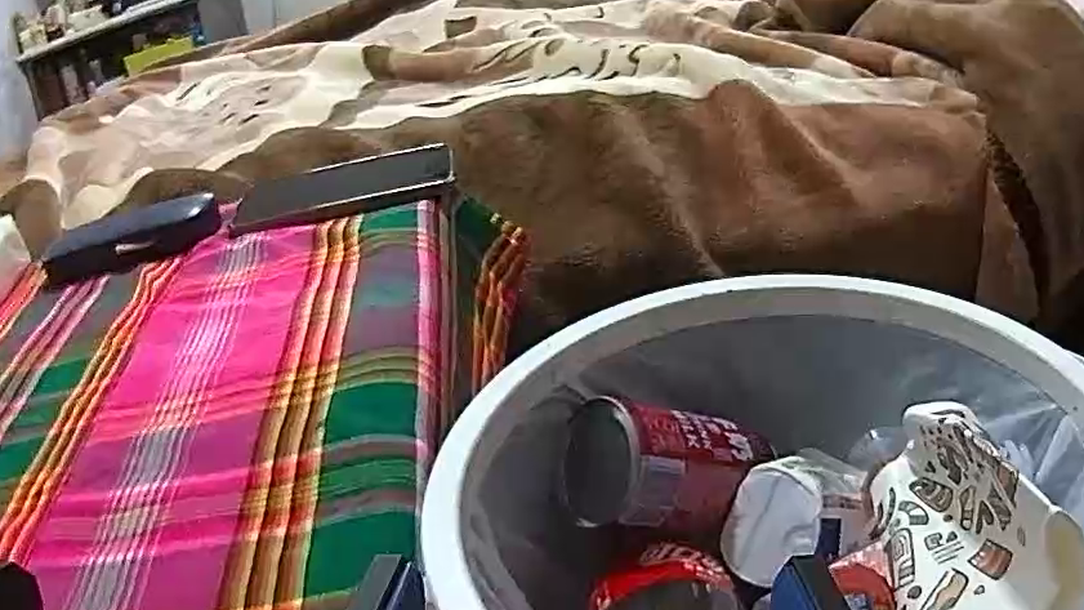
Along whichever side is longest, how long is the can at (647, 468)? Tell me briefly. It comes to about 7.0 centimetres.
Would you mind estimating how wide the can at (647, 468) is? Tell me briefly. 4.6 centimetres wide.
Distance, the brown blanket at (776, 102) to the phone at (397, 177)? Tell me briefly. I get 42.1 centimetres.
Seen from the camera, which is farther off, the phone at (397, 177) or the can at (647, 468)? Tell me briefly. The phone is further.
